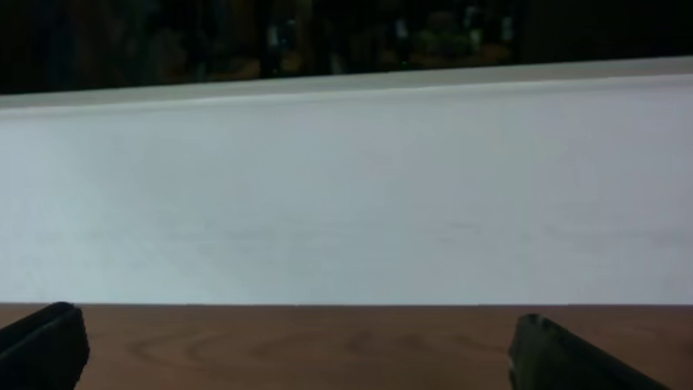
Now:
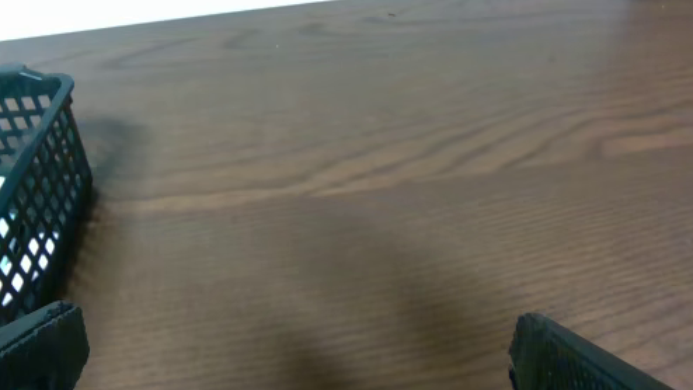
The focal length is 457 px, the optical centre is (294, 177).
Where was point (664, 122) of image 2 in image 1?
out of view
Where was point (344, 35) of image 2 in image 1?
[437, 354]
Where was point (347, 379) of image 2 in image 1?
out of view
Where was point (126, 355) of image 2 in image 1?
out of view
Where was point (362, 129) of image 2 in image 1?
out of view
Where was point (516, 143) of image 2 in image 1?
out of view
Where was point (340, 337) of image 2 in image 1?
out of view
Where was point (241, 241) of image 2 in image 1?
out of view
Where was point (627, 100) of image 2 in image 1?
out of view
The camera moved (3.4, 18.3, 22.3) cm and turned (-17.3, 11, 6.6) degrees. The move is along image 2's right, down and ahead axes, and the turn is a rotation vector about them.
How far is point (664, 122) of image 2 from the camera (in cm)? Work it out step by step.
Match in image 1: out of view, so can't triangulate
Estimated depth ≈ 35.9 cm
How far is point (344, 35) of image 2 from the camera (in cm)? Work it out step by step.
Match in image 1: (437, 354)
Lens distortion: small
Without the rotation = (437, 354) rotated by (17.3, -11, -6.6) degrees = (349, 193)
Disparity in y = 193 − 35 = 158 px
Pixels from centre = 193 − 177 = 16 px
Depth = (focal length × move down − pixels from centre × move ahead) ÷ disparity = (457 × 18.3 − 16 × 22.3) ÷ 158 = (8363.1 − 356.8) ÷ 158 = 8006.3 ÷ 158 = 50.7 cm
